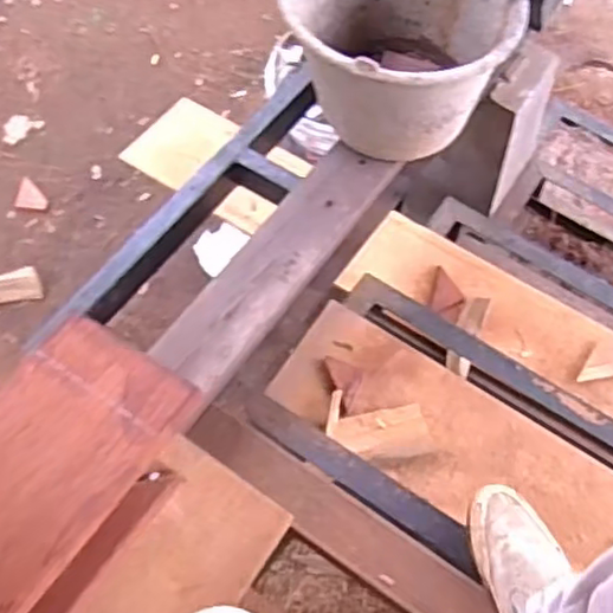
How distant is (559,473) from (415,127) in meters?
0.518

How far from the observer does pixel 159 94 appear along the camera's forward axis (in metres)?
1.907

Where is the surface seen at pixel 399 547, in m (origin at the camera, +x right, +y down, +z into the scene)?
(0.105, 0.269, 0.871)

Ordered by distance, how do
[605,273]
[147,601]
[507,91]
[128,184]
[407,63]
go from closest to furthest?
1. [147,601]
2. [407,63]
3. [507,91]
4. [605,273]
5. [128,184]

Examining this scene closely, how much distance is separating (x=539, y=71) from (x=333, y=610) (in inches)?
40.79

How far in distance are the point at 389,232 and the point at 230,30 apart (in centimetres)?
89.5

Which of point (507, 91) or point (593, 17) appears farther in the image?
point (593, 17)

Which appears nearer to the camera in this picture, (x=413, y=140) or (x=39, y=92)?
(x=413, y=140)

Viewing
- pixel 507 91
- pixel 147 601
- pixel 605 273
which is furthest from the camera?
pixel 605 273

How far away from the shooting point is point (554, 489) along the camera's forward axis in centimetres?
104.1

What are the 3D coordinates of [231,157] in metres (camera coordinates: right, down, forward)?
(-0.100, -0.202, 1.061)

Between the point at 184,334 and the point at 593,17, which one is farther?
the point at 593,17

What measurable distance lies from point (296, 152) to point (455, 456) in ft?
2.462

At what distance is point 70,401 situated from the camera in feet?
0.999

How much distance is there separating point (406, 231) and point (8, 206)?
95.4cm

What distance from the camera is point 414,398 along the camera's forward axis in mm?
1104

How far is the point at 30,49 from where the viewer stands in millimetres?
1953

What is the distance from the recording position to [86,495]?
28.7cm

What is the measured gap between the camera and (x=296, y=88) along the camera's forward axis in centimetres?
107.6

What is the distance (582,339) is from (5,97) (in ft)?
4.788

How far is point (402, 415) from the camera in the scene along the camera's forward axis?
3.587 feet

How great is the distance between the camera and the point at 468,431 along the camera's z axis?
1.086 meters

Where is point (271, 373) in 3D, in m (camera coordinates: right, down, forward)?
(-0.048, 0.095, 1.122)
